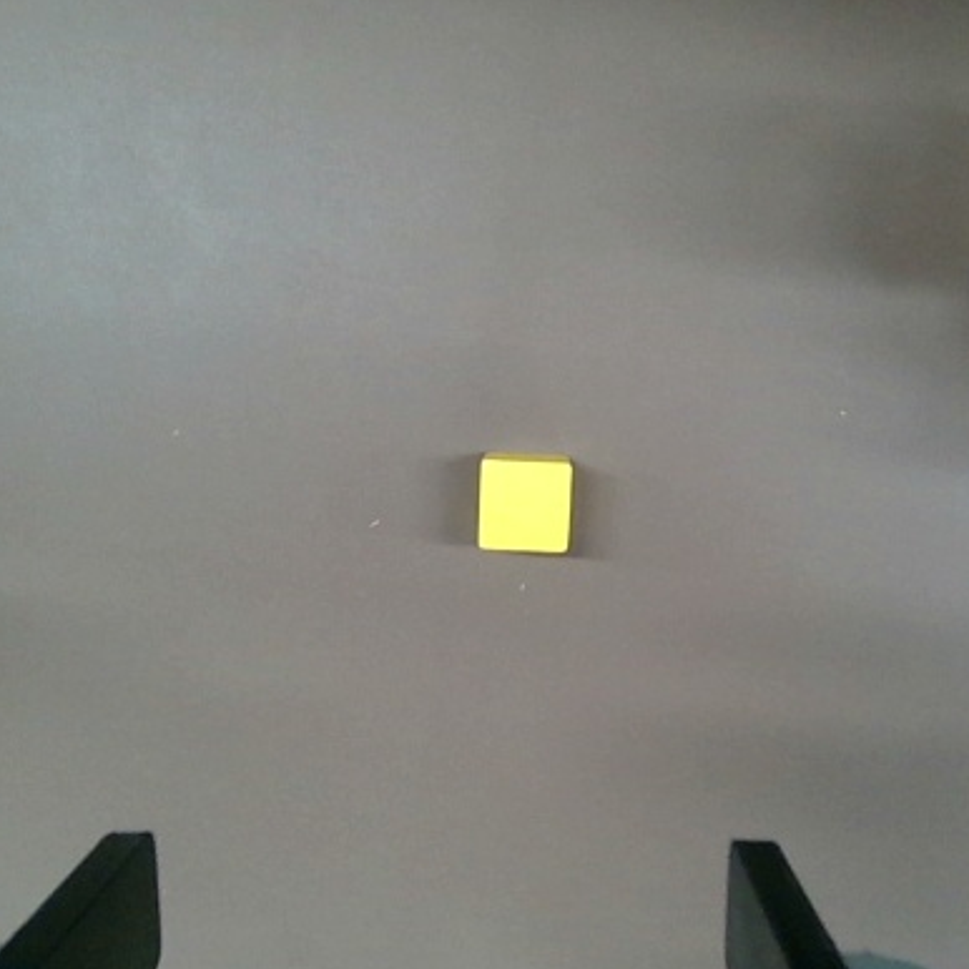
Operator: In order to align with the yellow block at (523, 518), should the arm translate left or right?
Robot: Right
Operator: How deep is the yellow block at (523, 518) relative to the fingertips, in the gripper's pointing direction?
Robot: 375 mm
